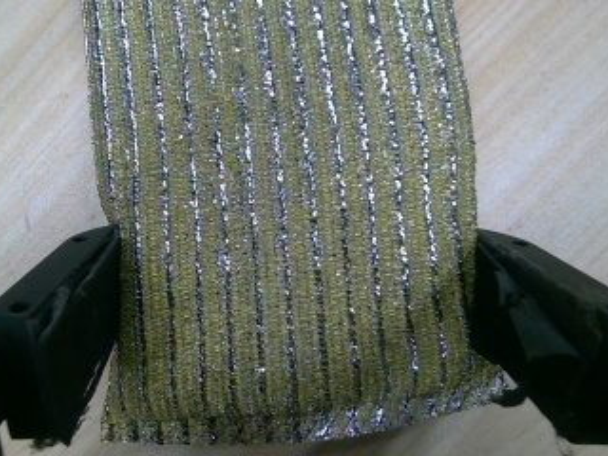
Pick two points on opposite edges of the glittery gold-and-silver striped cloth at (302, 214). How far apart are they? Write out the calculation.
Physical span ≈ 7.8 cm
Endpoints: (119, 224), (474, 206)
Span in the image = √((474 − 119)² + (224 − 206)²) = 355 px
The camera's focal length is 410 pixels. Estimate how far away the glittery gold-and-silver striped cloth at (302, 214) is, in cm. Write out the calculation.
Depth = focal length × physical span / span in the image = 410 × 7.8 / 355 = 9.0 cm
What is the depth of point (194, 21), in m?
0.094
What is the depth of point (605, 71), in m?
0.107
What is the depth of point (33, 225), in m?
0.110
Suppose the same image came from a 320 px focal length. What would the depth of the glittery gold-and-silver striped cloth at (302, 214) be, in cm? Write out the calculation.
Depth = focal length × physical span / span in the image = 320 × 7.8 / 355 = 7.0 cm
